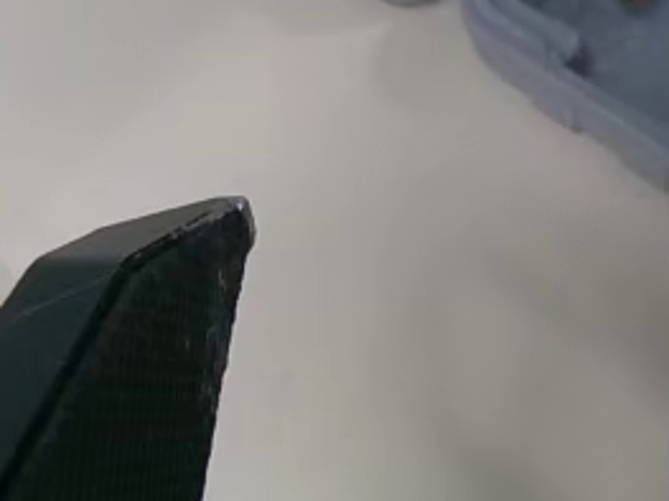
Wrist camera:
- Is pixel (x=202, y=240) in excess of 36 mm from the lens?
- Yes
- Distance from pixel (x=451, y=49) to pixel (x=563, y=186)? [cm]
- ~4.6 cm
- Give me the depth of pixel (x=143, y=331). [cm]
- ~7.8 cm
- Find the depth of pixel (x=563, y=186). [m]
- ~0.220 m
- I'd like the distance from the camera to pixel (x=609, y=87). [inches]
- ~8.8 in
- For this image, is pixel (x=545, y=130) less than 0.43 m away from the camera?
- Yes
